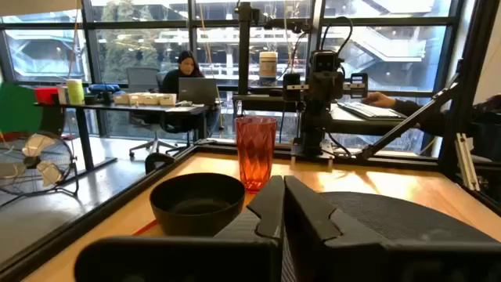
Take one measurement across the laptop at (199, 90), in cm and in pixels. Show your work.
Real size ≈ 35.1 cm
Endpoints: (179, 89), (216, 92)
Apparent size = √((216 - 179)² + (92 - 89)²) = 37 px
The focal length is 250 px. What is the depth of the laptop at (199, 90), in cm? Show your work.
Distance = focal length × real size / apparent size = 250 × 35.1 / 37 = 237.2 cm
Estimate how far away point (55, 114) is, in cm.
259.8
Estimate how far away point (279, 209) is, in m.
0.071
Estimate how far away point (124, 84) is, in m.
3.615
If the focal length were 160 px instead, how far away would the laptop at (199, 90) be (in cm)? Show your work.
Distance = focal length × real size / apparent size = 160 × 35.1 / 37 = 151.8 cm
